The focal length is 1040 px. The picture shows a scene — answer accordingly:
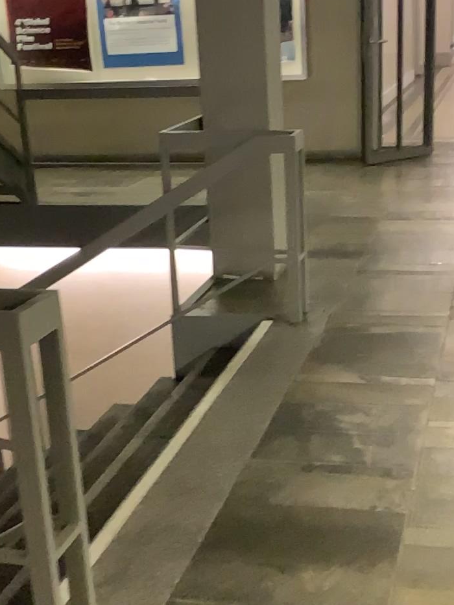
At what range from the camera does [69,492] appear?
96.5 inches

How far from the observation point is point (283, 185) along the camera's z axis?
4941mm

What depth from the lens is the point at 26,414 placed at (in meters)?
2.36

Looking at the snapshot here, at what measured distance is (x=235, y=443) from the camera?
3749 mm

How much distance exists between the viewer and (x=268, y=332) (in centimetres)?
496

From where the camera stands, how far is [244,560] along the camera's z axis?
2.92 m

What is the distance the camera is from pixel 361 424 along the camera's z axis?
12.6ft

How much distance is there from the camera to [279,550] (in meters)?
2.96
